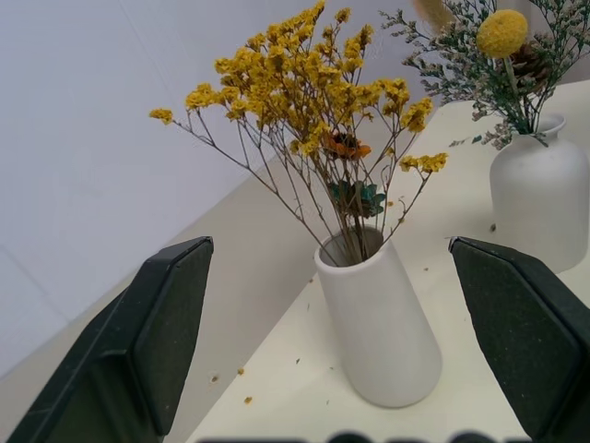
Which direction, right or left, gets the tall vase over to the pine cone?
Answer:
Right
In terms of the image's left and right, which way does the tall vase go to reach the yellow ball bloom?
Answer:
Right
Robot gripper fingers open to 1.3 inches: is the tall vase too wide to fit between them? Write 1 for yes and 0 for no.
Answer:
1
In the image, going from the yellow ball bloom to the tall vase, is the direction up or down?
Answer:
Down
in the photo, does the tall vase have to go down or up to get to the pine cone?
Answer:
Up
